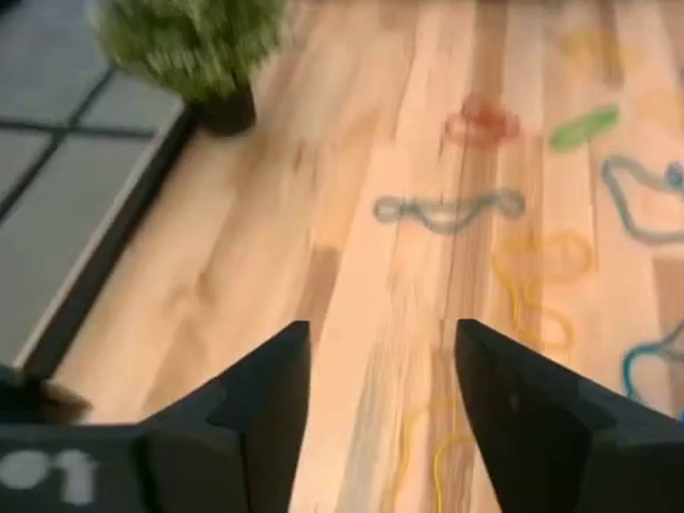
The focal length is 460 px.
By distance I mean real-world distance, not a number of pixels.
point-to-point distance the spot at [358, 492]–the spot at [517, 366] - 28 cm
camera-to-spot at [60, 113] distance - 222 cm
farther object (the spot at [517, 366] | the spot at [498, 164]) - the spot at [498, 164]
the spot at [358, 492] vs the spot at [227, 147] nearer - the spot at [358, 492]
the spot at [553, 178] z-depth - 45 cm
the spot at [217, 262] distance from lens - 45 cm
